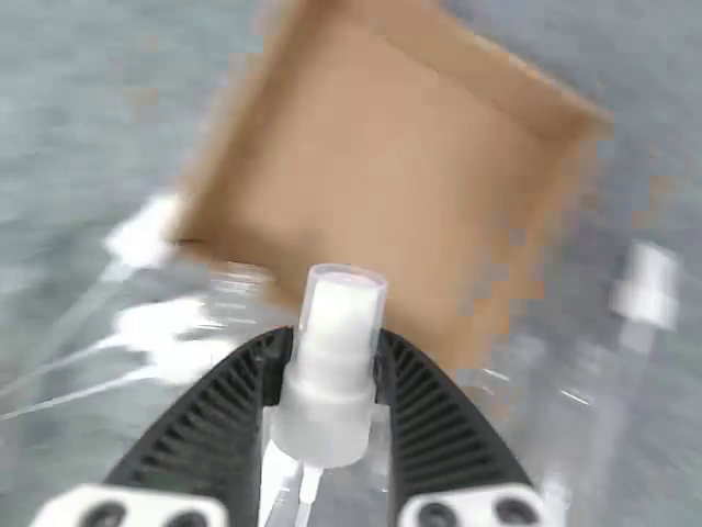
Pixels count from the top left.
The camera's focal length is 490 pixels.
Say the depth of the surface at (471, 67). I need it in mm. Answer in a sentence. The camera is 282 mm from the surface at (471, 67).
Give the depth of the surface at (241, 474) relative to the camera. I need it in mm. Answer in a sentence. Its depth is about 86 mm.
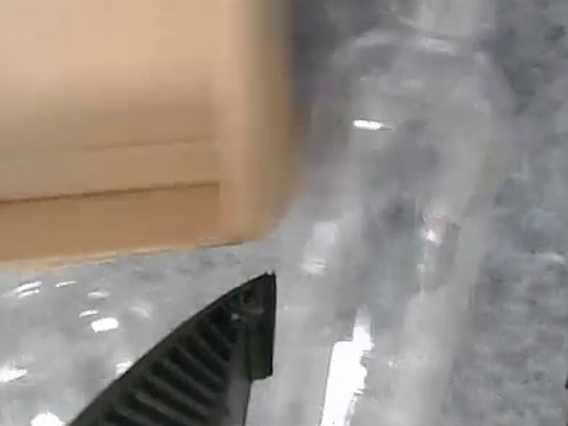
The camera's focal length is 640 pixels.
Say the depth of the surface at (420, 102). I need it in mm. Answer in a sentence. The camera is 149 mm from the surface at (420, 102).
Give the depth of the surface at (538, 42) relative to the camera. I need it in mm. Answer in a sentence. Its depth is about 142 mm.
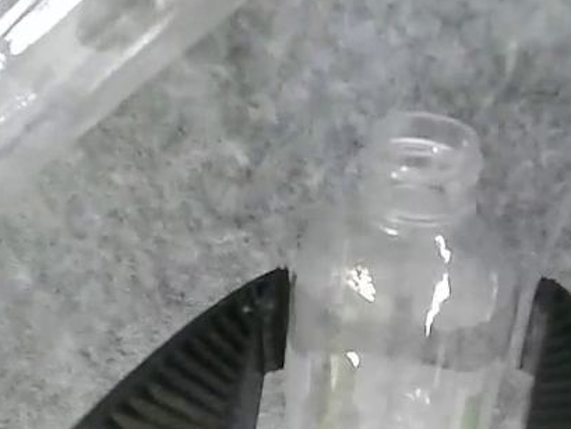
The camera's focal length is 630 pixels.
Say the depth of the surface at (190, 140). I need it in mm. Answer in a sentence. The camera is 134 mm from the surface at (190, 140).
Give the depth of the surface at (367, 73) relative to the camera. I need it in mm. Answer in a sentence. Its depth is about 120 mm.
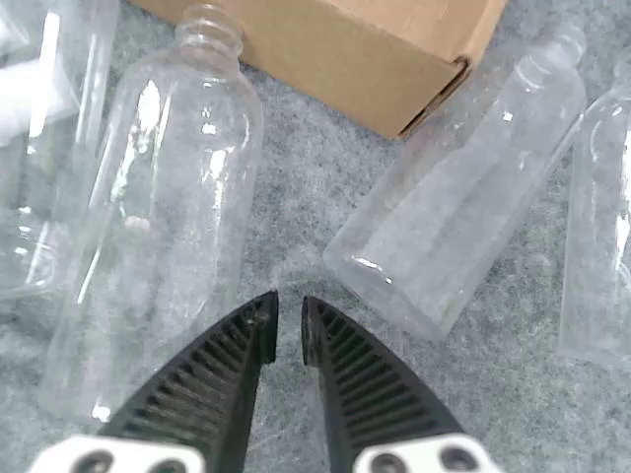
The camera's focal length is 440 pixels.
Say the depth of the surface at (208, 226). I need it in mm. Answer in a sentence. The camera is 144 mm from the surface at (208, 226).
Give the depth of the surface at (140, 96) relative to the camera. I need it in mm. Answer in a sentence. Its depth is about 147 mm.
